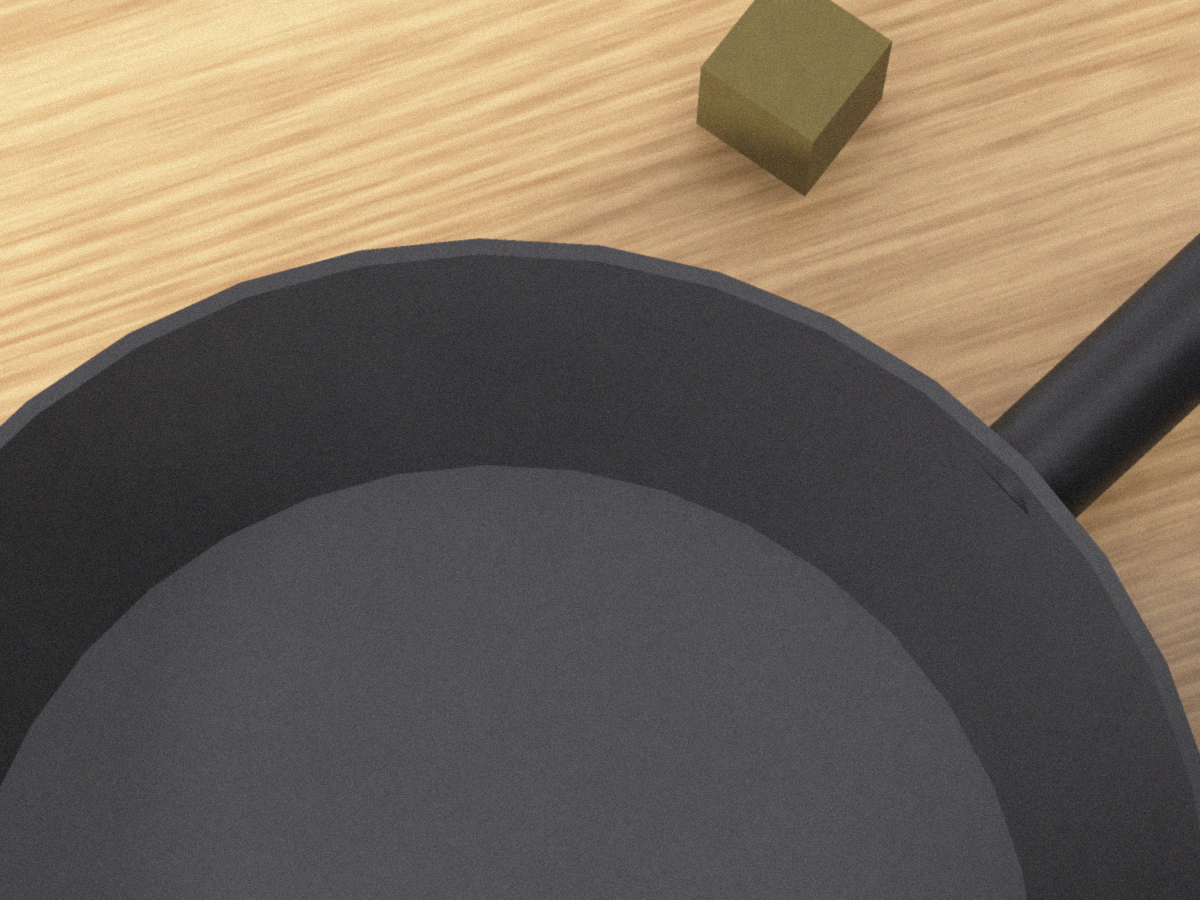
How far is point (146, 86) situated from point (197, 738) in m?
0.13

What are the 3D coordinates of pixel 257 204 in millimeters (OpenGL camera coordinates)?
(-63, 45, -748)

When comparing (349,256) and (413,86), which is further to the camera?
(413,86)

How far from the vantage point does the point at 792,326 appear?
69.4cm

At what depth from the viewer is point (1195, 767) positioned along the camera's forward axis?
2.190 ft

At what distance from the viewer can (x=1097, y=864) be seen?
0.69 m

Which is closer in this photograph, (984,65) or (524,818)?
(524,818)

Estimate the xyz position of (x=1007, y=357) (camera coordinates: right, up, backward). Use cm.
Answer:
(7.4, 1.7, -73.9)

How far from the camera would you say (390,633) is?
0.72 m

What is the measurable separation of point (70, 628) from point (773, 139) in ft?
0.51

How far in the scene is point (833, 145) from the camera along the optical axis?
29.28 inches

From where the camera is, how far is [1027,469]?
0.68 metres

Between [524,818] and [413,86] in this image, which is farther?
[413,86]

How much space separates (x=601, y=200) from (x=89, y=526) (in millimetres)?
116

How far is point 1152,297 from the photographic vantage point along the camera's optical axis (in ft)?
2.27

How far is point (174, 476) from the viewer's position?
27.90 inches

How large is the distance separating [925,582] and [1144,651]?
0.05 meters

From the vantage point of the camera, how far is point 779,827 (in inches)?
27.77

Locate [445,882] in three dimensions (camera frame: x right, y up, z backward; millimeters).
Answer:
(-27, -75, -701)

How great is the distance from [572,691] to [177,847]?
0.243 feet
